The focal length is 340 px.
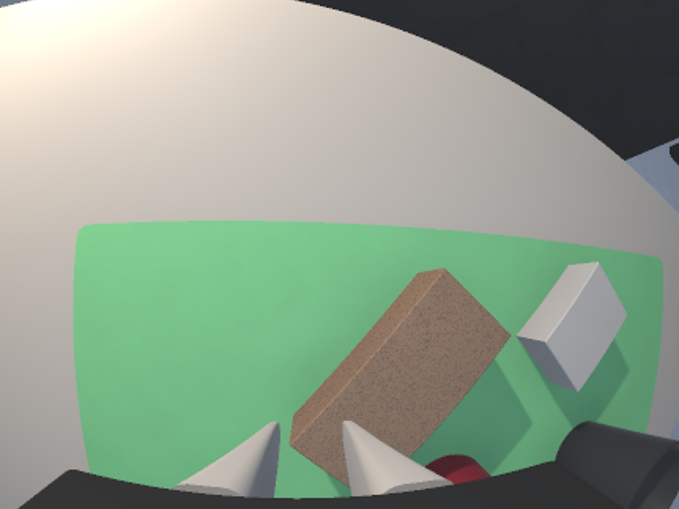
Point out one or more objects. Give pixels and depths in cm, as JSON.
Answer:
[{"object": "cup", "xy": [627, 467], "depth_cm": 14.5}, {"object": "box", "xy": [402, 372], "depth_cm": 17.5}]

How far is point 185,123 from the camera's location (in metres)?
0.235

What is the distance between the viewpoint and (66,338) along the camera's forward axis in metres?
0.208

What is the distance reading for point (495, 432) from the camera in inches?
8.90

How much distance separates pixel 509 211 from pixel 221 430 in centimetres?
27.6

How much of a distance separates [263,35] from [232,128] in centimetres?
9.8

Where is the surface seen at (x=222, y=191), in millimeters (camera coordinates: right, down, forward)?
(-83, -46, 231)

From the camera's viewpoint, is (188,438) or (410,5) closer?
(188,438)

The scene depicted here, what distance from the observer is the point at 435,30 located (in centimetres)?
47.8

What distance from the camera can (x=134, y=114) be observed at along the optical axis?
0.764 feet

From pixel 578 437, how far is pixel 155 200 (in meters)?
0.402

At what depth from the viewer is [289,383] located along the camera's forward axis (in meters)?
0.219

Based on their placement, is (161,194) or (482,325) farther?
(161,194)

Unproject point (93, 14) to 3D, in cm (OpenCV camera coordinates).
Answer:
(-26.5, -28.0, 24.3)

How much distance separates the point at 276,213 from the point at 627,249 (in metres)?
0.337

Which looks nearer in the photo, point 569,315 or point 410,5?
point 569,315

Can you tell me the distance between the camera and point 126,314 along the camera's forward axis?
21.4cm

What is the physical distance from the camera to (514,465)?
0.224 meters
